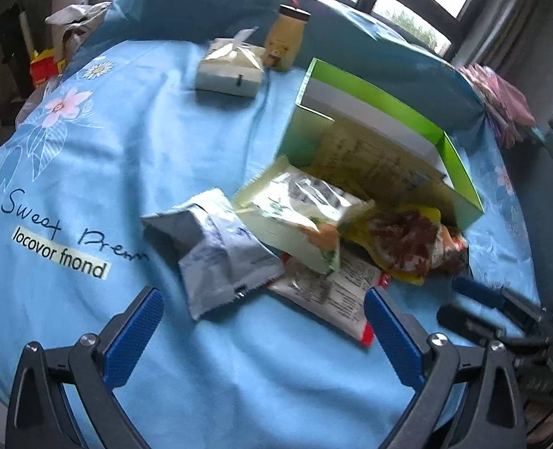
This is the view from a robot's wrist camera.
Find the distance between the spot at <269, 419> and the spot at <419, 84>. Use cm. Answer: Somewhere around 75.6cm.
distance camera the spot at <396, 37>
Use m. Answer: I'd estimate 0.469m.
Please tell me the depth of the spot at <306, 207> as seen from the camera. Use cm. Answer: It's about 17.7cm away.
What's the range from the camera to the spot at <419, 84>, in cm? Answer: It's roughly 49.8cm from the lens.
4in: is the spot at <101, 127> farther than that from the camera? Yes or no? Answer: Yes
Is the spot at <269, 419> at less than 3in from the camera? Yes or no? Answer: No
